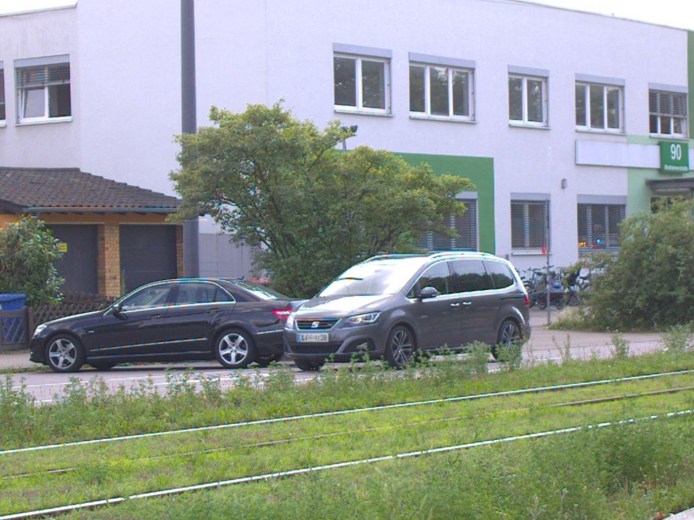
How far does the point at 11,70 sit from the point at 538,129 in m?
15.9

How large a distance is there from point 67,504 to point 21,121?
153ft

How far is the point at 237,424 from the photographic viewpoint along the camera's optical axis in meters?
19.1

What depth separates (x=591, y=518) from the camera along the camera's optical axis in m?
9.73

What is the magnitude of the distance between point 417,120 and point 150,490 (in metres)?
45.0

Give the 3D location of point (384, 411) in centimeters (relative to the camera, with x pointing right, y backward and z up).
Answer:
(36, -2029, -145)

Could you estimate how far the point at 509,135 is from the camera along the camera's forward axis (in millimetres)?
62020

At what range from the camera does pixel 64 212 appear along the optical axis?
46.6 metres

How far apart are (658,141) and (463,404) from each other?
49588mm

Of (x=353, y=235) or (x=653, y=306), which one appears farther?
(x=653, y=306)

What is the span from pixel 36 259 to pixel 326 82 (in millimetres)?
16206

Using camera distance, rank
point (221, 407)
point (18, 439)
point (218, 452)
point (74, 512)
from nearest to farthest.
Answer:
point (74, 512) < point (218, 452) < point (18, 439) < point (221, 407)

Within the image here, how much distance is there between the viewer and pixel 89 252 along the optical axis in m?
47.7

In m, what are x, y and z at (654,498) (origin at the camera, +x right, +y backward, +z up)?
(1.58, -10.82, -1.22)

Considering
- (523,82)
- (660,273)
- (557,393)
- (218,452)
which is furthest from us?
(523,82)

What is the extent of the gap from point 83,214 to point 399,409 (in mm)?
27456

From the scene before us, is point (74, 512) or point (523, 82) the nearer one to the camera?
point (74, 512)

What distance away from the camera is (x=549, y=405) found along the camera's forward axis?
21.0 m

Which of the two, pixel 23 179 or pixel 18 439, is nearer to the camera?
pixel 18 439

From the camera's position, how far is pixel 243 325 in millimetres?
32947

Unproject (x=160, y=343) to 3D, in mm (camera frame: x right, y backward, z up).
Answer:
(-2954, -33245, -1315)

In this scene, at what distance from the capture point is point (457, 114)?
59958 millimetres

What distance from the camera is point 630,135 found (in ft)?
224
